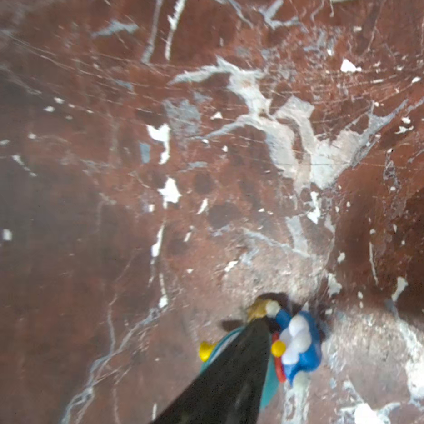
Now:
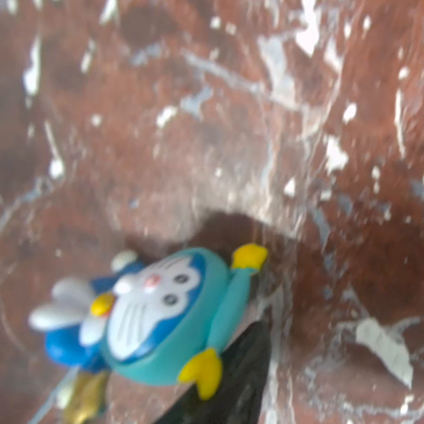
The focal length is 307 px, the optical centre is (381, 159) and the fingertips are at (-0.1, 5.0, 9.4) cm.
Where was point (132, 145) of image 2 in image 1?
[210, 285]
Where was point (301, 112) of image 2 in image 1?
[311, 258]
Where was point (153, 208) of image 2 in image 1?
[219, 325]
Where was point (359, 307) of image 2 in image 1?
[355, 395]
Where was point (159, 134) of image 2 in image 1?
[226, 277]
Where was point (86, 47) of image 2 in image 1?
[188, 229]
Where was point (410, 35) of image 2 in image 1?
[374, 209]
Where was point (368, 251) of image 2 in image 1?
[359, 351]
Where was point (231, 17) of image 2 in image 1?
[270, 207]
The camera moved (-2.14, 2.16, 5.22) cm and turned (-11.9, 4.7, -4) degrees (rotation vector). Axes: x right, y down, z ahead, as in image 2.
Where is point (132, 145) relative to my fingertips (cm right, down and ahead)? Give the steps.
In image 1: (210, 285)
Lens distortion: small, but non-square pixels can throw off triangulation
Estimated depth ≈ 8.4 cm
Right of the camera = (x - centre x) × depth / focal length = (132 - 381) × 8.4 / 307 = -6.8 cm
Down from the camera = (y - centre y) × depth / focal length = (145 - 159) × 8.4 / 307 = -0.4 cm
Offset = (right, down, depth) - fingertips = (-6.8, -0.4, 8.4) - (-0.1, 5.0, 9.4) = (-6.7, -5.4, -1.0) cm
Between the fingers? no
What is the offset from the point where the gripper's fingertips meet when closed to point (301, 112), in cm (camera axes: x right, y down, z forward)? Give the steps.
In image 1: (311, 258)
Lens distortion: small, but non-square pixels can throw off triangulation
Estimated depth ≈ 8.2 cm
Right of the camera = (x - centre x) × depth / focal length = (301 - 381) × 8.2 / 307 = -2.1 cm
Down from the camera = (y - centre y) × depth / focal length = (112 - 159) × 8.2 / 307 = -1.3 cm
Offset = (right, down, depth) - fingertips = (-2.1, -1.3, 8.2) - (-0.1, 5.0, 9.4) = (-2.0, -6.3, -1.2) cm
Between the fingers? no
